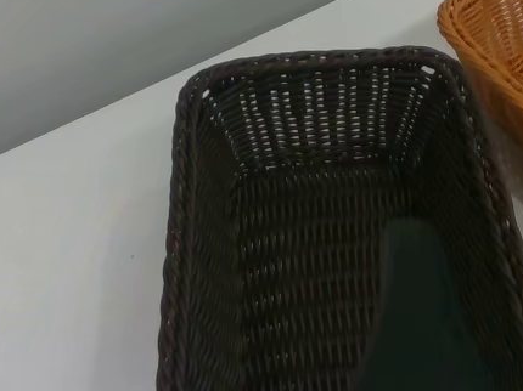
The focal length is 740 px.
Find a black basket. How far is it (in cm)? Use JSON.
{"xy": [304, 148], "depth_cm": 58.4}
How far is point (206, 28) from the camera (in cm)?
74.1
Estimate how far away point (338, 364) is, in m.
0.480
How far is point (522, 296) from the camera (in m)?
0.405
